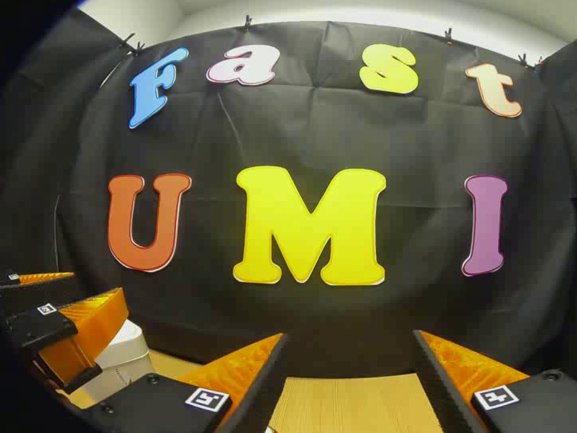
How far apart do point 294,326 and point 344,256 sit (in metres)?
0.223

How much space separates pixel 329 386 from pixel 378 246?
44.8cm

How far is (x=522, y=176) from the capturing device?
19.79 inches

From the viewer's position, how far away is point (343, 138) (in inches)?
23.17

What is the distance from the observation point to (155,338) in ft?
1.976

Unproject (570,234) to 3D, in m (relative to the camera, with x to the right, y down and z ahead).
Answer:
(0.871, 0.060, 0.432)

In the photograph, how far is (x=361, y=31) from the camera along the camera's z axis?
0.649 metres

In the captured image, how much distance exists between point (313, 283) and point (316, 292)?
2.4cm

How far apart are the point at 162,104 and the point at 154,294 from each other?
60.0cm

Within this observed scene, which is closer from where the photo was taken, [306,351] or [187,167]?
[306,351]

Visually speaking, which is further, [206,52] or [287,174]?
[206,52]

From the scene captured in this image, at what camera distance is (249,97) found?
63.1 cm

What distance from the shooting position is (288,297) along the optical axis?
55.5cm

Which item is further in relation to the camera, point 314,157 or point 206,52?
point 206,52

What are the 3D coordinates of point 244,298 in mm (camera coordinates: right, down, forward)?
(-111, 212, 568)

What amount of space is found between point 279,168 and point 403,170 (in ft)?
0.968

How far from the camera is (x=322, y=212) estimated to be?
1.828 ft

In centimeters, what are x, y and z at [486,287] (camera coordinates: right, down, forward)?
(50.0, 21.5, 49.2)

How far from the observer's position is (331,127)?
59.7 cm

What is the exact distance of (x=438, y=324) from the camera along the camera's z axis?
1.685 feet

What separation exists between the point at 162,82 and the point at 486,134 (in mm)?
1022
